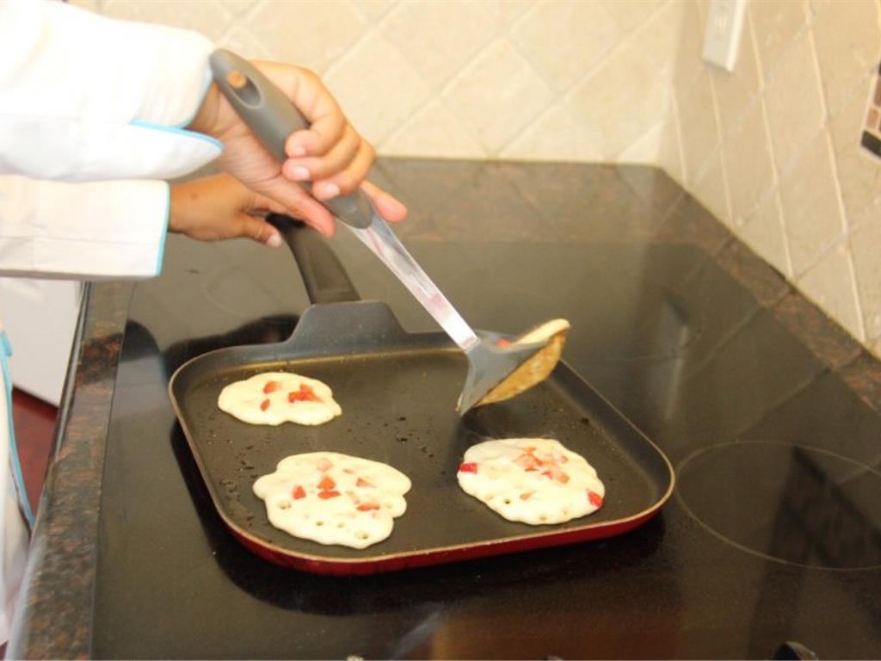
The depth of the spot at <386, 324> is 124 cm.
Measured point to point, the gray spatula handle seen at <276, 122> and the spot at <851, 433> are 46 cm apart.
distance from the spatula seen at <376, 234> to the uncooked pancake seen at <333, 498> is roughly 19 cm
The camera sees the uncooked pancake seen at <333, 498> at a depth of 103 cm.
The z-distance from the camera to the gray spatula handle seen at <276, 122> is 103 cm.
